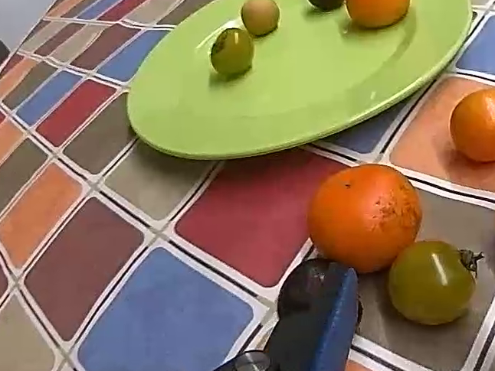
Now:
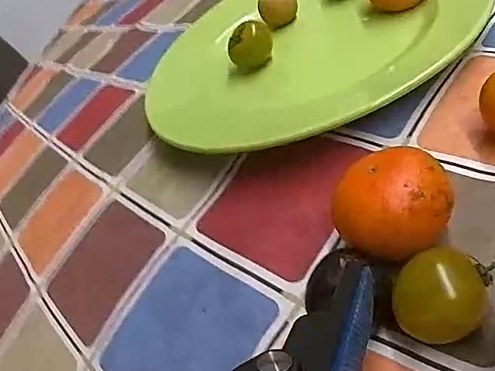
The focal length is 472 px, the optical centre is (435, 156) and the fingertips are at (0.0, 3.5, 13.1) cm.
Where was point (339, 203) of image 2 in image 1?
[314, 215]
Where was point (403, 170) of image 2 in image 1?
[376, 187]
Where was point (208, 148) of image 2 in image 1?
[187, 152]
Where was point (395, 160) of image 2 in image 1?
[368, 177]
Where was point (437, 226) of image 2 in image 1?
[406, 241]
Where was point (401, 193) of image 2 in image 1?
[373, 209]
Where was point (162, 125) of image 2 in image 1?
[142, 127]
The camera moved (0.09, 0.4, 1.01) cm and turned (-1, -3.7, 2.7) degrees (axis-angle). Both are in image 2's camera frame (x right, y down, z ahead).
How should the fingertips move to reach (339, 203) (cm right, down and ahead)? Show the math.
In image 1: (314, 215)
Lens distortion: too large to triangulate
Depth by eye ≈ 14.7 cm
Right of the camera = (x - centre x) * depth / focal length = (339 - 435) * 14.7 / 472 = -3.0 cm
Down from the camera = (y - centre y) * depth / focal length = (203 - 156) * 14.7 / 472 = 1.5 cm
From the fingertips = (right, down, depth) - fingertips = (-3.0, 1.5, 14.7) - (0.0, 3.5, 13.1) = (-3.0, -2.0, 1.6) cm
Between the fingers? no
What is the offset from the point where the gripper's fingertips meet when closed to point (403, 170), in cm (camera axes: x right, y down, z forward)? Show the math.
In image 1: (376, 187)
Lens distortion: small
With the camera's turn undone = (376, 187) rotated by (1, 3.7, -2.7) degrees = (408, 181)
Shift in y = 181 - 170 = 11 px
Pixels from centre = 181 - 156 = 25 px
Depth = (focal length * move down - pixels from centre * move ahead) / shift = (472 * 0.4 - 25 * 1.01) / 11 = (188.8 - 25.25) / 11 = 163.55 / 11 = 14.9 cm
Right of the camera = (x - centre x) * depth / focal length = (403 - 435) * 14.9 / 472 = -1.0 cm
Down from the camera = (y - centre y) * depth / focal length = (170 - 156) * 14.9 / 472 = 0.4 cm
From the fingertips = (right, down, depth) - fingertips = (-1.0, 0.4, 14.9) - (0.0, 3.5, 13.1) = (-1.0, -3.1, 1.8) cm
Between the fingers? no
